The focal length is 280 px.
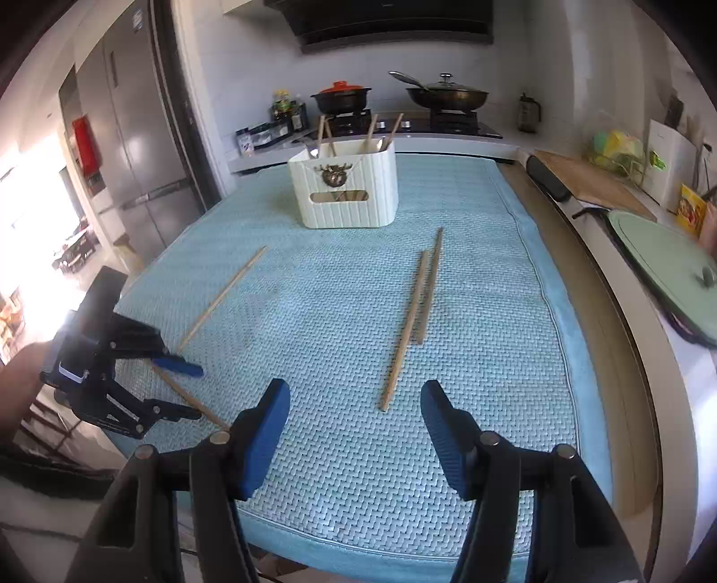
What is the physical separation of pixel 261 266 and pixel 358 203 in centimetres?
17.8

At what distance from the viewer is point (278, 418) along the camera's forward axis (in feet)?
0.315

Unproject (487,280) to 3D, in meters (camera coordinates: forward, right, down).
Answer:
(0.313, 0.165, -0.038)

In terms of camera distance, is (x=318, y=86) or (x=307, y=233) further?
(x=318, y=86)

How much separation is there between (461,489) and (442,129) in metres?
1.023

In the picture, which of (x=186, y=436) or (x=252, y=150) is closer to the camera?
(x=186, y=436)

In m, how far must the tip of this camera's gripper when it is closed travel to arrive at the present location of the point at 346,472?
0.103

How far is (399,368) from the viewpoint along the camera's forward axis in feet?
0.799

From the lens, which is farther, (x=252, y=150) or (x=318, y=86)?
(x=318, y=86)

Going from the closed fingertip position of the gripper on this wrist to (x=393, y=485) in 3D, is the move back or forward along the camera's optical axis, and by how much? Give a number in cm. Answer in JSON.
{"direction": "forward", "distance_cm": 4.3}

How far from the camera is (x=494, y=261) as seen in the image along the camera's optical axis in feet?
1.105

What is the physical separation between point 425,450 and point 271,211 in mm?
537

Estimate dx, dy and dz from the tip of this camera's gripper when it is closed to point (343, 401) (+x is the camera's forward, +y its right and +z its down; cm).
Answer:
(10.1, -1.0, 4.3)

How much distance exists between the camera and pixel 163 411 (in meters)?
0.200

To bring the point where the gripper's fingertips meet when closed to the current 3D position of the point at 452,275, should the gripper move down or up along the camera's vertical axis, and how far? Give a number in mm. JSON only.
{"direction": "up", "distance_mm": 80}

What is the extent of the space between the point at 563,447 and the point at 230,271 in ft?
1.479

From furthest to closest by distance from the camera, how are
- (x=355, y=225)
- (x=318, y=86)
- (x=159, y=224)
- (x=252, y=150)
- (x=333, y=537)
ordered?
(x=159, y=224), (x=318, y=86), (x=252, y=150), (x=355, y=225), (x=333, y=537)

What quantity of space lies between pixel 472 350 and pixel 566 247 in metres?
0.289

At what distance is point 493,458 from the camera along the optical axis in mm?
63

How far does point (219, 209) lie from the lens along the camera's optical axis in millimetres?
639

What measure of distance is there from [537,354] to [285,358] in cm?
25.7

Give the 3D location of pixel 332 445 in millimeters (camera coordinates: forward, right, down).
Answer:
(202, -17, 109)

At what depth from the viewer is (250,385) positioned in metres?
0.252

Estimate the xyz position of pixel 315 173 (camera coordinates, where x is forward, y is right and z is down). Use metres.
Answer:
(0.380, -0.059, -0.208)

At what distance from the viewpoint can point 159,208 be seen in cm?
105.0

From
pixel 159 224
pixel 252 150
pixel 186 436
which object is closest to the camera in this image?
pixel 186 436

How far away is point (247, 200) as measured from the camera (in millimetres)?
641
